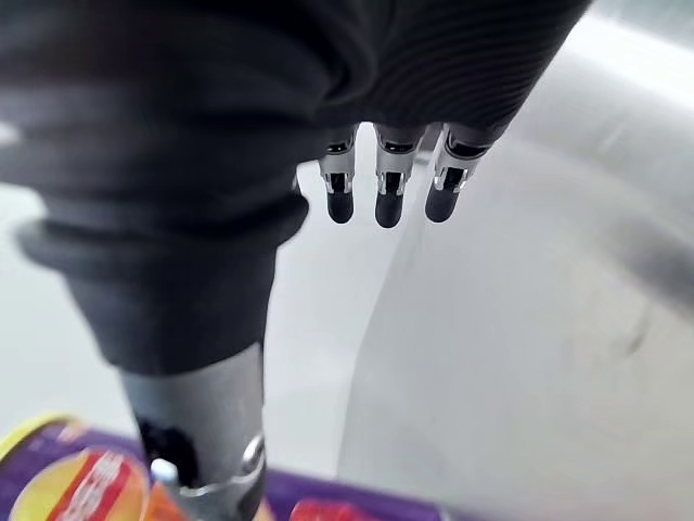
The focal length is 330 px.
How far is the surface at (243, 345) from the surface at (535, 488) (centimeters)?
Taking depth into account, the surface at (243, 345) and the surface at (535, 488) are 27.6 centimetres apart.
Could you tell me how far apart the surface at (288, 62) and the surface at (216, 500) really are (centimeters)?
The vector from the surface at (288, 62) to the surface at (216, 500) has a length of 9.0 centimetres.
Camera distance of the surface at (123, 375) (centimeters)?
Measured from the camera, the surface at (123, 375) is 6.2 centimetres away.
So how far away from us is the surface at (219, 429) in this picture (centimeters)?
The range from the camera to the surface at (219, 429) is 6.8 centimetres.
